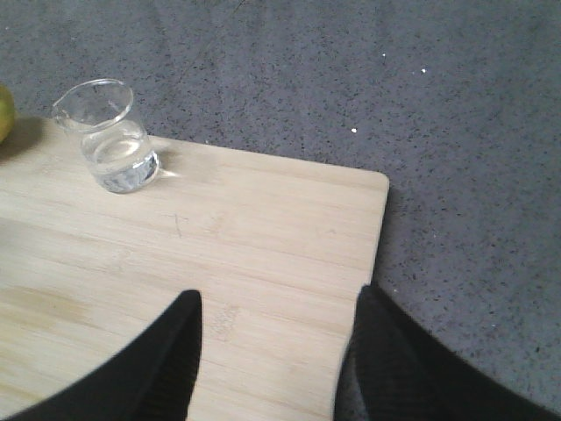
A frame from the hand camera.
### How far forward of the tool tip is the lemon at x=6, y=100, along the tool axis? [centimetres]
22.6

### Relative to the gripper's current aim, how far over and up or down is the lemon at x=6, y=100? [centimetres]
left by 20.0, up by 2.9

